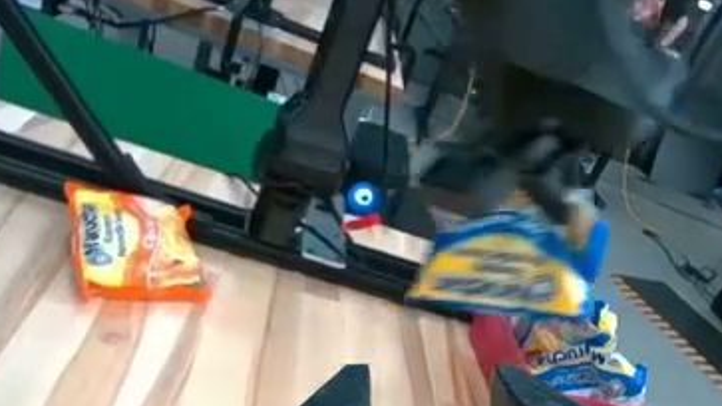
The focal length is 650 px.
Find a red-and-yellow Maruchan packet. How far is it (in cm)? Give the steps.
Pixel: (134, 253)
Edge pixels: (72, 239), (192, 243)
Apparent span = sqrt((192 - 72)^2 + (243 - 239)^2) = 120 px
Actual span: about 10.1 cm
Depth = focal length * actual span / apparent span = 650 * 10.1 / 120 = 54.7 cm
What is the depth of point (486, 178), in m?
0.362
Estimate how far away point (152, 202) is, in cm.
63.0
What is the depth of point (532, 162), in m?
0.370
